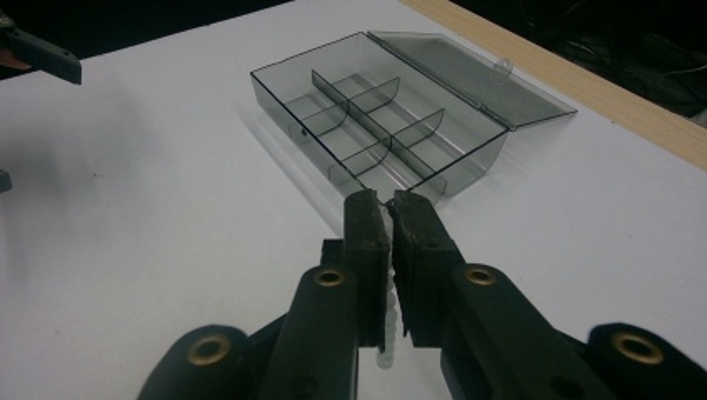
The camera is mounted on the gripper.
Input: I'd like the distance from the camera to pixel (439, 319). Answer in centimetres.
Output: 7.8 cm
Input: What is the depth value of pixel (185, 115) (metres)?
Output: 0.346 m
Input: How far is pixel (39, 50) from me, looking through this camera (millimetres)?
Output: 247 mm
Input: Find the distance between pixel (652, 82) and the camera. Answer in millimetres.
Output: 1400 mm
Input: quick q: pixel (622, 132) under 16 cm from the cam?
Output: No
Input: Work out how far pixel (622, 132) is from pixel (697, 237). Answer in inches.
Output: 4.4 in
